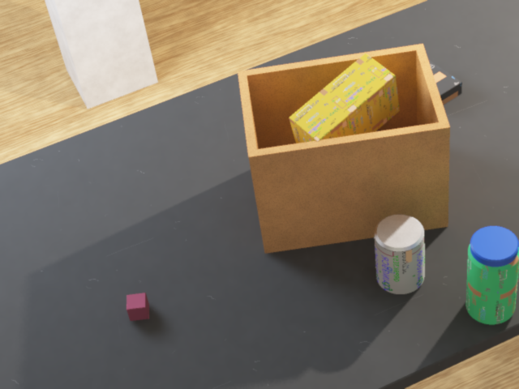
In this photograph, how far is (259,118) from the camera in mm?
1792

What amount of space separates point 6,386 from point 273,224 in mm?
477

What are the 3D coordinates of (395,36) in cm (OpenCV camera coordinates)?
(26.4, -30.8, 209.8)

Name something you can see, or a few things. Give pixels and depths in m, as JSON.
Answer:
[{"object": "cube", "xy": [138, 306], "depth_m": 1.667}, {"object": "can", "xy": [399, 254], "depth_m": 1.588}]

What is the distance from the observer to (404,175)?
1.653m

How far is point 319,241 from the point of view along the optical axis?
1.743 meters

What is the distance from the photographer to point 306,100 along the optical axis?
177.3 cm

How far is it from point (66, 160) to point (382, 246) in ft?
2.159

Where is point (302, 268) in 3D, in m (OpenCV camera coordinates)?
(0.068, 0.118, 1.721)

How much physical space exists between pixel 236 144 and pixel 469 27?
53.0 cm

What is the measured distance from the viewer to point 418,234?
159.8cm

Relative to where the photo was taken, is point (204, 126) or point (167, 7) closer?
point (204, 126)

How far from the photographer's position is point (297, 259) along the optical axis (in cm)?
173.5

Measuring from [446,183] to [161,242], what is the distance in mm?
478

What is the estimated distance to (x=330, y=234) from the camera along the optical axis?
1.734 metres

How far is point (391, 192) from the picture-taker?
1.677m

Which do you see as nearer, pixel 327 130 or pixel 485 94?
pixel 327 130
